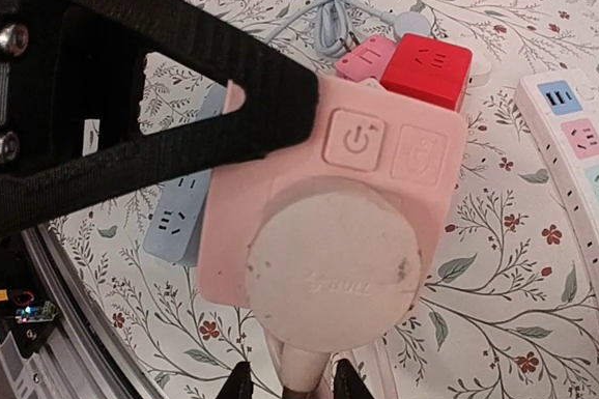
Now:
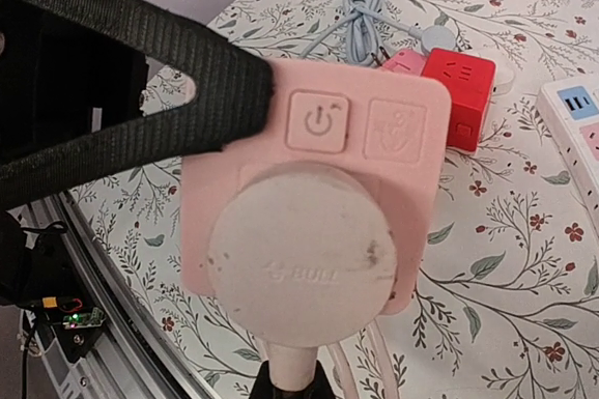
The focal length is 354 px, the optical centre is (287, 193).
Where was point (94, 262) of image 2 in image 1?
[50, 253]
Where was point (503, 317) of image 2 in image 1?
[472, 324]
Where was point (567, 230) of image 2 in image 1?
[544, 232]
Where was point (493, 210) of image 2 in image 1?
[465, 209]
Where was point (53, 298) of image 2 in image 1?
[4, 291]
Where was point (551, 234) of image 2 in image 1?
[527, 236]
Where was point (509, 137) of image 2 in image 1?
[484, 131]
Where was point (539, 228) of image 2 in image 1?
[514, 229]
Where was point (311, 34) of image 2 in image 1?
[279, 19]
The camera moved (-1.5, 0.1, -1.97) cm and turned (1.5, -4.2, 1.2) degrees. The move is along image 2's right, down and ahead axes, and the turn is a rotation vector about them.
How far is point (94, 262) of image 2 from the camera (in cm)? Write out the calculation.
Match in image 1: (50, 253)
Lens distortion: too large to triangulate
Depth by eye: about 36.8 cm
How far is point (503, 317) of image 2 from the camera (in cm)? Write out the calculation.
Match in image 1: (472, 324)
Lens distortion: too large to triangulate
Depth by eye: about 21.4 cm
